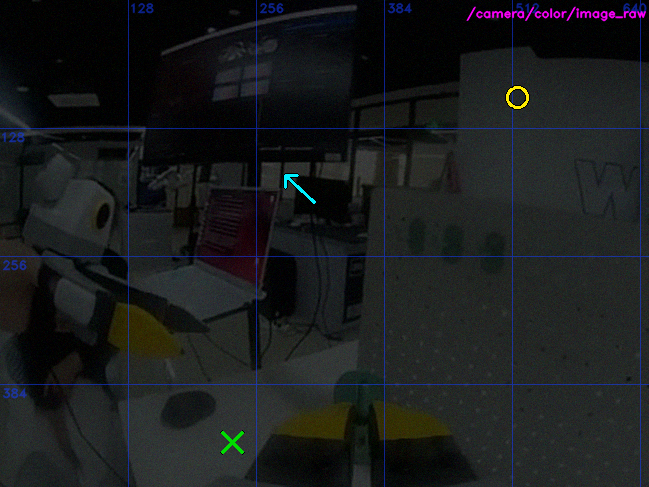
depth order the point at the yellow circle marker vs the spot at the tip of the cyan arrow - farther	the spot at the tip of the cyan arrow
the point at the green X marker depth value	15.8 in
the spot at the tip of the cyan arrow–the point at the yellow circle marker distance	157.6 in
